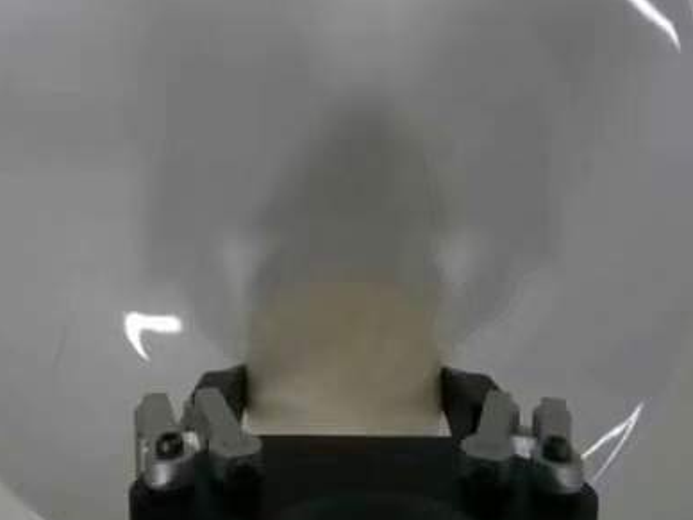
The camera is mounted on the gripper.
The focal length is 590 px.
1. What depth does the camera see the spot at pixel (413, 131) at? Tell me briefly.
The spot at pixel (413, 131) sits about 23.9 centimeters away.
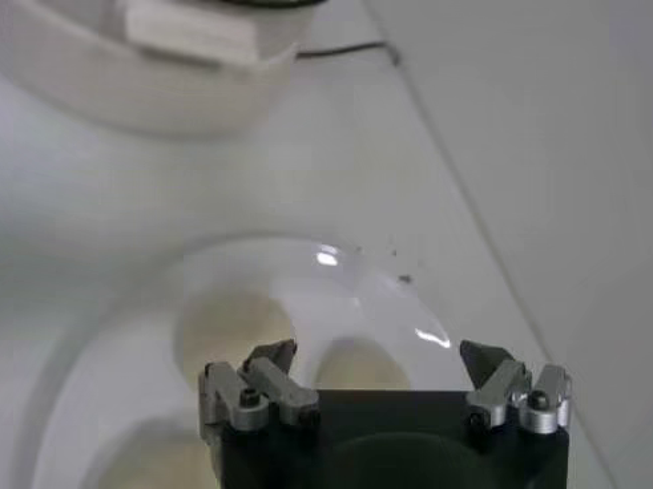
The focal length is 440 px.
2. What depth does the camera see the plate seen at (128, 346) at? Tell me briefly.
The plate seen at (128, 346) sits about 28.4 centimeters away.
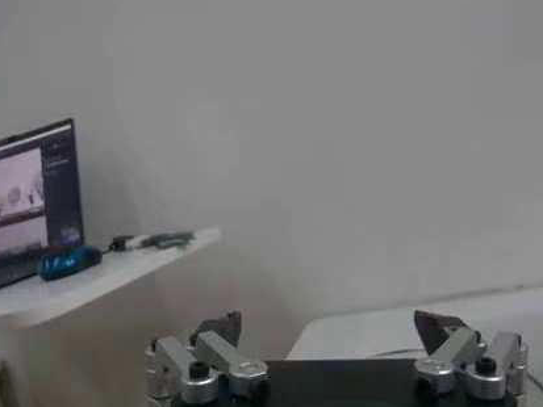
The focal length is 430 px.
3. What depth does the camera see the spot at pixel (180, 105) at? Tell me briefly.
The spot at pixel (180, 105) sits about 76.8 centimeters away.
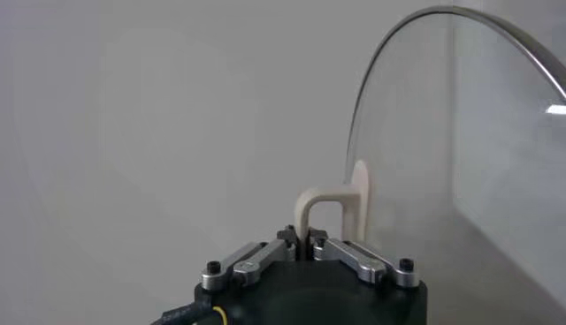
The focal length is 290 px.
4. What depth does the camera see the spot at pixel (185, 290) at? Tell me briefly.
The spot at pixel (185, 290) sits about 63.8 centimeters away.
